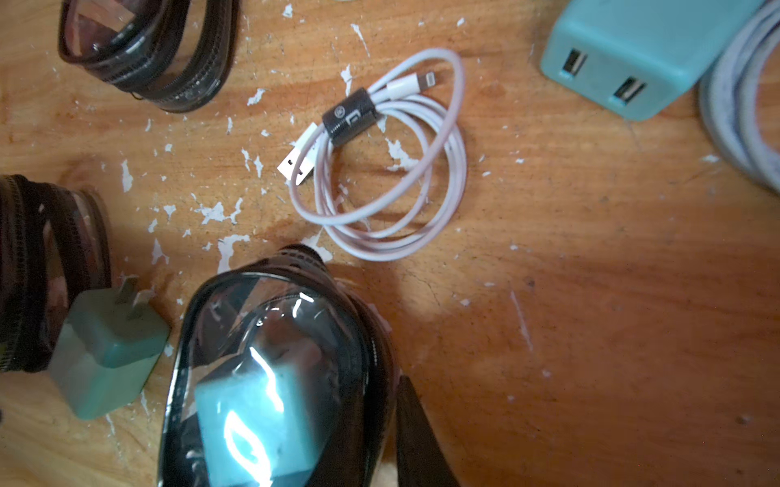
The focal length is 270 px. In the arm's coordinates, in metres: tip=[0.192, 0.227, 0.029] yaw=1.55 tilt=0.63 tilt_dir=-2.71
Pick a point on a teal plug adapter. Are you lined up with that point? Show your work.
Teal plug adapter: pixel (629, 53)
Going straight down, the gripper lands at: (384, 392)
Gap right in the picture: about 0.074 m
Gap up in the picture: about 0.098 m
Picture right, in the arm's axes = (cos(yaw), sin(yaw)) = (cos(1.55), sin(1.55)) = (0.021, 1.000)
Picture up, in the arm's axes = (-sin(yaw), cos(yaw)) = (-1.000, 0.021)
Move = gap right * picture right + gap up * picture up = 0.074 * (0.021, 1.000) + 0.098 * (-1.000, 0.021) = (-0.096, 0.076) m
Target = tip + move = (0.192, 0.227) + (-0.096, 0.076) = (0.096, 0.303) m
Length of the move = sqrt((-0.096)^2 + 0.076^2) = 0.122 m
Lined up (within 0.02 m)? 0.122 >= 0.02, so no
